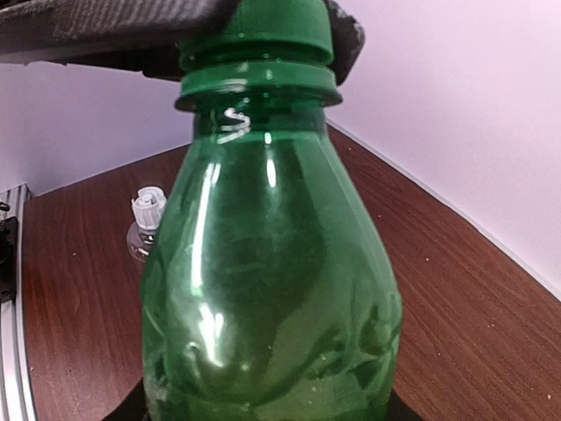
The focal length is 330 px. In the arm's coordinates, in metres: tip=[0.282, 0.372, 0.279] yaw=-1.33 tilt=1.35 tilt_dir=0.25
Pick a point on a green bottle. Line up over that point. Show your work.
Green bottle: at (266, 276)
Going straight down, the gripper lands at: (261, 362)
Error right in the image ≈ 0.001 m
Error up in the image ≈ -0.007 m (measured in the arm's xy plane; from this camera angle, the point appears above the landing spot)
Image right, in the arm's axes = (cos(yaw), sin(yaw)) = (cos(-1.33), sin(-1.33)) = (0.238, -0.971)
Image up, in the arm's axes = (-sin(yaw), cos(yaw)) = (0.971, 0.238)
Move = error right · image right + error up · image up = 0.001 · (0.238, -0.971) + (-0.007) · (0.971, 0.238) = (-0.007, -0.003) m
New position = tip + move = (0.282, 0.372) + (-0.007, -0.003) = (0.275, 0.369) m
Distance to move = √((-0.007)² + (-0.003)²) = 0.008 m
Lined up already (within 0.02 m)? 0.008 < 0.02, so yes
